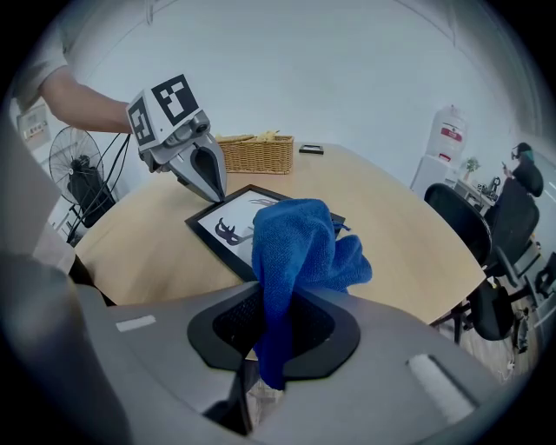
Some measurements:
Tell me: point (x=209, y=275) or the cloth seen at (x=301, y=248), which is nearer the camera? the cloth seen at (x=301, y=248)
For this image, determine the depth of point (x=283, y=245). 9.6cm
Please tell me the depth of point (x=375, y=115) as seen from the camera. 65.8cm
